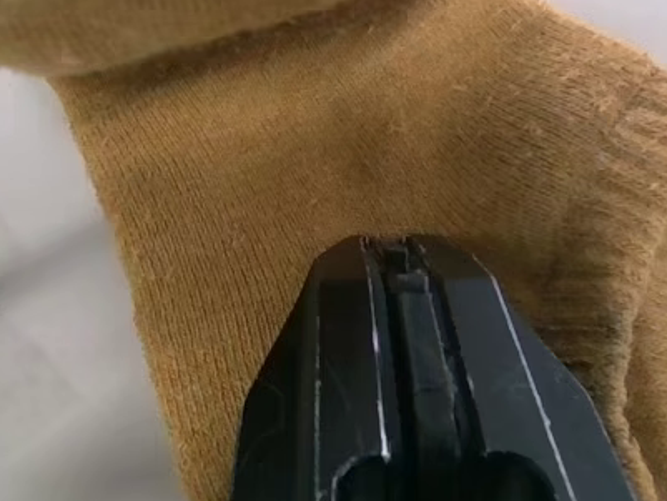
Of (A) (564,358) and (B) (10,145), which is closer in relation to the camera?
(A) (564,358)

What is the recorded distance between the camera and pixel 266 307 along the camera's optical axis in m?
0.094

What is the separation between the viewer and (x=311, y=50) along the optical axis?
0.336 ft

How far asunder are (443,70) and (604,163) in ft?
0.091

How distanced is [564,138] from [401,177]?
0.079 feet

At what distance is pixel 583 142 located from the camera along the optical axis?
0.089 meters

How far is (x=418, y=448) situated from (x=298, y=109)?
57 mm

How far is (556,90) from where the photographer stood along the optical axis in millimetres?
92

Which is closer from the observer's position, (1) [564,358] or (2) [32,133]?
(1) [564,358]

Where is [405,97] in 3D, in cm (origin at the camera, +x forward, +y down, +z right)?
(10.0, -2.4, 1.1)

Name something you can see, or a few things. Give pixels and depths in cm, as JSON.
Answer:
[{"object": "mustard sock", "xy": [343, 114], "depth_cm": 10.1}]

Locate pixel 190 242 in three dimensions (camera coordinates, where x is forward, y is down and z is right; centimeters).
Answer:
(9.6, -0.1, -2.1)

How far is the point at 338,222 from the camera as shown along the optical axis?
10.0cm

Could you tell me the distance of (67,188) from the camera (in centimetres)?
10.6

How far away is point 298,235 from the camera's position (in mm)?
98

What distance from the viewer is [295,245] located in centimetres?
9.8

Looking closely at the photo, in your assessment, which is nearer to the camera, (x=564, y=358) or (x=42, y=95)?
(x=564, y=358)

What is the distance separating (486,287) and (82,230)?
0.217ft
